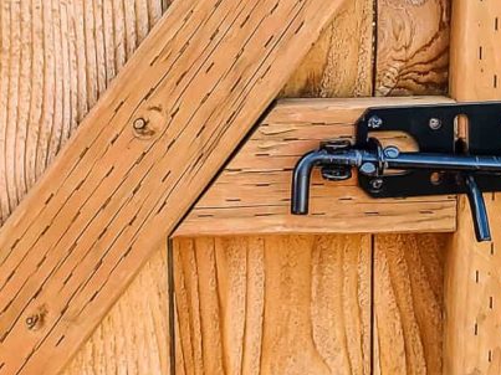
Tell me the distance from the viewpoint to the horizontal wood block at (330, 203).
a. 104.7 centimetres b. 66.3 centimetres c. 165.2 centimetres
b. 66.3 centimetres
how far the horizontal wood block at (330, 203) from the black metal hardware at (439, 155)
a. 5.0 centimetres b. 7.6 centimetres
b. 7.6 centimetres
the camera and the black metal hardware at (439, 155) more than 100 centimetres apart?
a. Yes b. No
b. No
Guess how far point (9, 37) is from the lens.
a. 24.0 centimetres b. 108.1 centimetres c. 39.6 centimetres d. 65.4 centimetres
d. 65.4 centimetres
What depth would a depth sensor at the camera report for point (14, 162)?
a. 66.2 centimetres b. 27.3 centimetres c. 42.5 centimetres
a. 66.2 centimetres
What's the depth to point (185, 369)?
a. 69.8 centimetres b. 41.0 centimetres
a. 69.8 centimetres
